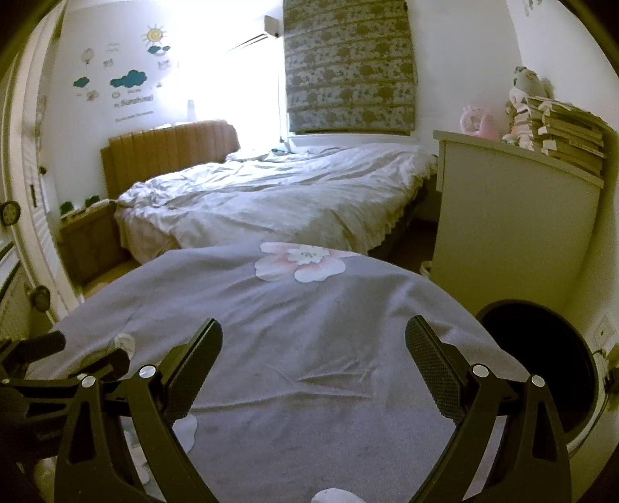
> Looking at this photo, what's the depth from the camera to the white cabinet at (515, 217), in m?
0.501
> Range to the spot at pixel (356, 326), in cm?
21.8
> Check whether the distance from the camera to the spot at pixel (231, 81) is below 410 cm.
yes
